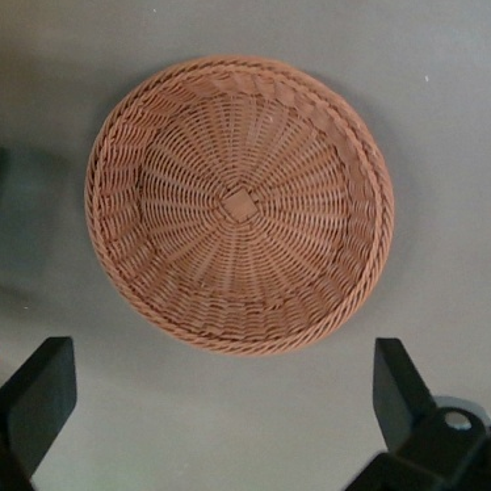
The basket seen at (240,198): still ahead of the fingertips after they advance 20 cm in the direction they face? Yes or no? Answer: yes
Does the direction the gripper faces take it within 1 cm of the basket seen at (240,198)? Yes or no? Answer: no
